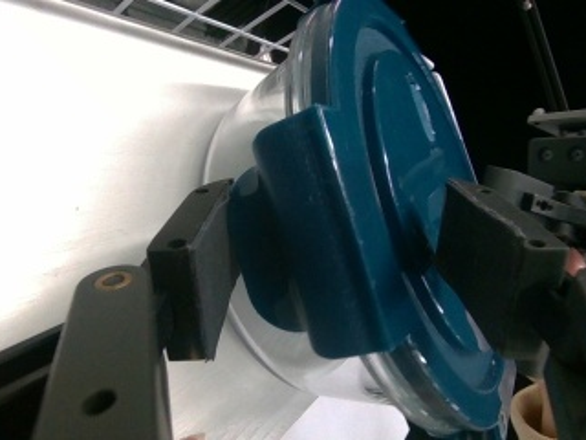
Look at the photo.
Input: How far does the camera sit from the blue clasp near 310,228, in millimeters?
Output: Approximately 83 mm
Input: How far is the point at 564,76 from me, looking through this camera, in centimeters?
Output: Approximately 107.0 cm
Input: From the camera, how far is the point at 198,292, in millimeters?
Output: Approximately 78 mm
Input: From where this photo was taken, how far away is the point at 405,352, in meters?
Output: Approximately 0.088 m
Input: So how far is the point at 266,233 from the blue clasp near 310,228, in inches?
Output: Approximately 0.7 in
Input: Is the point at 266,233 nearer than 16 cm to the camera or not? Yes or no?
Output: Yes
